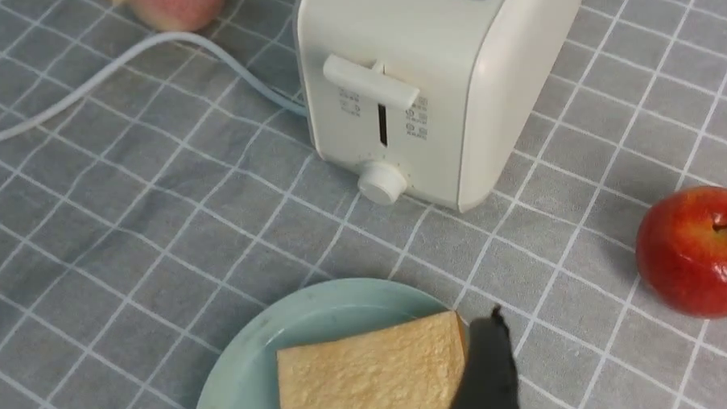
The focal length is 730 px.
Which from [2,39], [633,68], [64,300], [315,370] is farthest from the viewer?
[2,39]

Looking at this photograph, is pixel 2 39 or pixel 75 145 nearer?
pixel 75 145

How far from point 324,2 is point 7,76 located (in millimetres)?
362

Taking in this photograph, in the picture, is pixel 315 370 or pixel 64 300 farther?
pixel 64 300

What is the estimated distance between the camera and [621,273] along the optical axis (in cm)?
48.4

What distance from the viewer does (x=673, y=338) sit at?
1.508 ft

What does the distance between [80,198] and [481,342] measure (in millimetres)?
510

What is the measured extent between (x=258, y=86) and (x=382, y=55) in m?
0.215

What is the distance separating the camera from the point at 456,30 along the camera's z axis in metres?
0.381

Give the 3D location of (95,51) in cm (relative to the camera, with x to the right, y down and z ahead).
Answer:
(-22.8, -13.1, 63.8)

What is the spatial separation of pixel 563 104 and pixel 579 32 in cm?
7.8

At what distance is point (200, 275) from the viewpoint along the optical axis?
20.35 inches

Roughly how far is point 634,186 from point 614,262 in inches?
2.61

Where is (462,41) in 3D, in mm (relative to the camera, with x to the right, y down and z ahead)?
(52, -86, 379)

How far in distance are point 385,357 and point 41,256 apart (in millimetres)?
269

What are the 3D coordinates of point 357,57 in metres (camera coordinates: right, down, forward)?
(-0.004, -0.082, 0.405)

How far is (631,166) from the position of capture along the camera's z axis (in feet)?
1.733

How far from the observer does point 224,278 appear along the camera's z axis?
51.4 centimetres

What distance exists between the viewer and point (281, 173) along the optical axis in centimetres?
55.1

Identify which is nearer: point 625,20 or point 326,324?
point 326,324

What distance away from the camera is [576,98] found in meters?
0.565

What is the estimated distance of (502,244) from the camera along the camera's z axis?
0.501 metres

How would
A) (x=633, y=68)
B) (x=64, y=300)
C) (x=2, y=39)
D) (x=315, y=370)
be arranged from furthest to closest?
1. (x=2, y=39)
2. (x=633, y=68)
3. (x=64, y=300)
4. (x=315, y=370)
